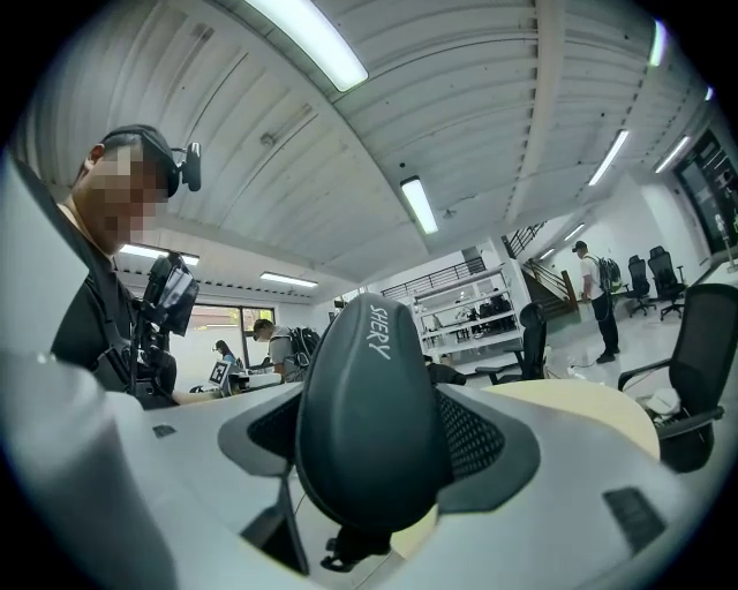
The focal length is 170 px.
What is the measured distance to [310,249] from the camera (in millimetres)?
2806

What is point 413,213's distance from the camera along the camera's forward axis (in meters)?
2.31

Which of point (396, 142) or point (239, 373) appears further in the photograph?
point (396, 142)

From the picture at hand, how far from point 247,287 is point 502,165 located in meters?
5.19

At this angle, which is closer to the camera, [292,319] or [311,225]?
[311,225]

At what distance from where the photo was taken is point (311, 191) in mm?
1699

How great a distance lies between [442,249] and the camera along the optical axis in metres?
3.68

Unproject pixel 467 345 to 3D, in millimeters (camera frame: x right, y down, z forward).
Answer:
(1793, 878, 2982)

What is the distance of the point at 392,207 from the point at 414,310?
6.490 feet

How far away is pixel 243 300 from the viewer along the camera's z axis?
142.79 inches

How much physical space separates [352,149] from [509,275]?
3.44 metres

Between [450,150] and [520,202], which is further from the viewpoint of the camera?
[520,202]

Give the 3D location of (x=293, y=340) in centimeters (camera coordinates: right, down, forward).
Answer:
(-80.5, 43.0, 166.6)

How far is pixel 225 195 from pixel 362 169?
1.47 m

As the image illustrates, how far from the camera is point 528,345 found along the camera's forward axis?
0.94 m

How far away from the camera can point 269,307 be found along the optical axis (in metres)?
4.27

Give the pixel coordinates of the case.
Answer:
(371,415)

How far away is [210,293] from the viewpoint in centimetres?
283.7
